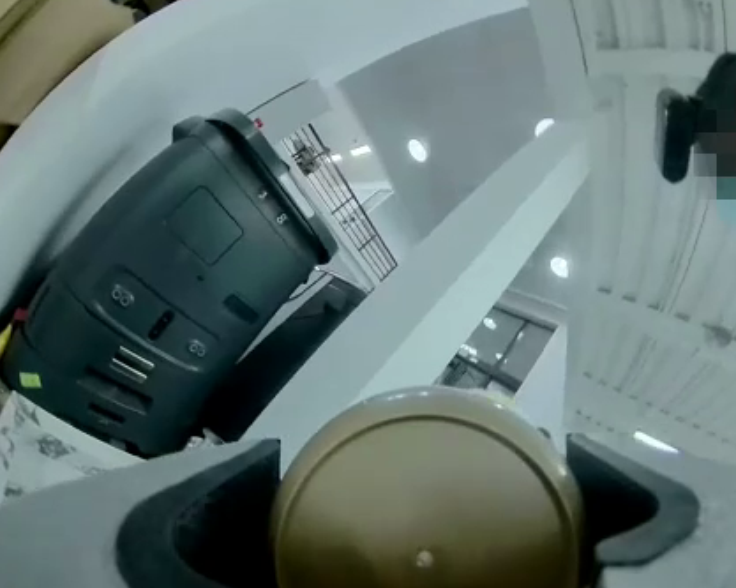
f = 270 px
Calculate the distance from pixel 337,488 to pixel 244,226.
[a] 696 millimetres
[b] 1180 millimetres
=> [a] 696 millimetres
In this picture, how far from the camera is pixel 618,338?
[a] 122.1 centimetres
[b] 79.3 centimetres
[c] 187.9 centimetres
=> [c] 187.9 centimetres
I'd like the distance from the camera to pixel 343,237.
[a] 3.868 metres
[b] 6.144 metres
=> [b] 6.144 metres
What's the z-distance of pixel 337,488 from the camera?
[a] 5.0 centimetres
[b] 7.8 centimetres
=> [b] 7.8 centimetres
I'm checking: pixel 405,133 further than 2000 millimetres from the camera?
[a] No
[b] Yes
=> [b] Yes
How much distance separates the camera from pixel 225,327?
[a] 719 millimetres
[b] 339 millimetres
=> [a] 719 millimetres
